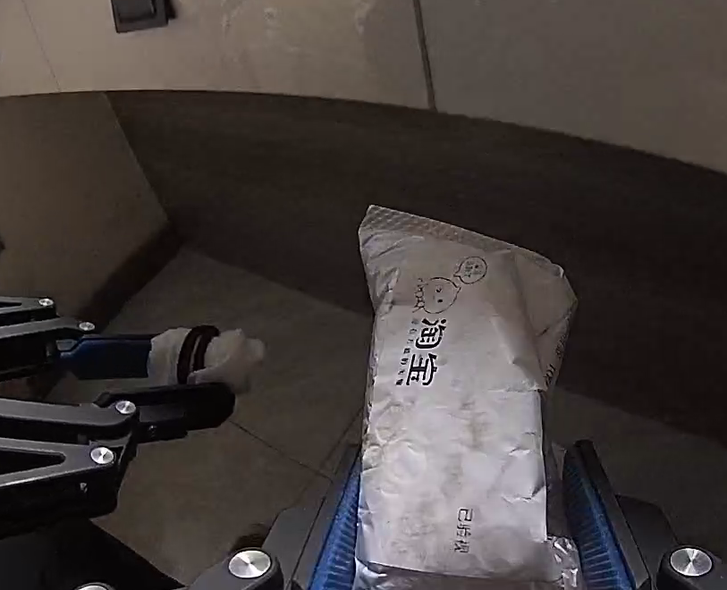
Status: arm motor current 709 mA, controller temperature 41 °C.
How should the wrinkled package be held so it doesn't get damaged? Grip it gently but firmly from both sides, without squeezing hard enough to crush or tear it.
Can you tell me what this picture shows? A gripper with blue pads holds a crumpled pale package with Chinese print and a cartoon face, while another gripper with soft white material on one finger reaches in from the left above a tiled floor.
Depth to pixel x=612, y=270, please. Give it in mm. No need to be exact. Just the number. 561
Quick one: pixel x=187, y=412 or pixel x=88, y=213, which is farther out from the camera? pixel x=88, y=213
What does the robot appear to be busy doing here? It seems to be handling a package with one gripper while a second gripper is nearby.
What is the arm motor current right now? 709 mA
If I'm looking through this camera, how far away is the crumpled silver foil pouch at pixel x=460, y=407? Give it in mm. No need to be exact. Just the number. 101
